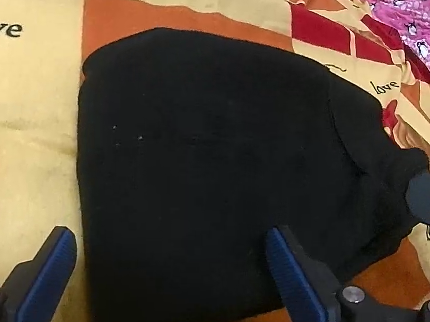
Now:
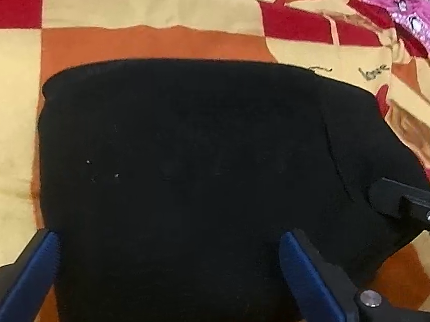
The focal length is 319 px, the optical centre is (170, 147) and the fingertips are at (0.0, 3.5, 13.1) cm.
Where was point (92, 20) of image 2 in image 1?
out of view
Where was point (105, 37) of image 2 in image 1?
[148, 12]
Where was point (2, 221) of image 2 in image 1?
[46, 176]
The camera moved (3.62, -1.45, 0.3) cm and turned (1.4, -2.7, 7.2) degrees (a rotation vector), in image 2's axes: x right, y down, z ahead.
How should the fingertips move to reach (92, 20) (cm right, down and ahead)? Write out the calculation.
Match in image 1: out of view, so can't triangulate
Depth ≈ 27.3 cm
Right of the camera ≈ -7.3 cm
Down from the camera ≈ -11.8 cm
Offset = (right, down, depth) - fingertips = (-7.3, -11.8, 27.3) - (0.0, 3.5, 13.1) = (-7.3, -15.3, 14.2) cm
If I closed now, would that point be between the fingertips? no
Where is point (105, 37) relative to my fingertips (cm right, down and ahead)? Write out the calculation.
Match in image 1: (148, 12)
Lens distortion: large, but it mostly cancels out here
Corrected for the turn = (148, 12) rotated by (-1.4, 2.7, -7.2) degrees = (147, 24)
Disparity in x = 147 - 105 = 42 px
Pixels from centre = 147 - 170 = -23 px
Depth = (focal length × move right - pixels from centre × move ahead) / disparity = (319 × 3.62 - (-23) × 0.3) / 42 = (1154.78 - (-6.9)) / 42 = 1161.68 / 42 = 27.7 cm
Right of the camera ≈ -5.9 cm
Down from the camera ≈ -10.0 cm
Offset = (right, down, depth) - fingertips = (-5.9, -10.0, 27.7) - (0.0, 3.5, 13.1) = (-5.9, -13.5, 14.6) cm
If I closed now, would that point be between the fingertips? no
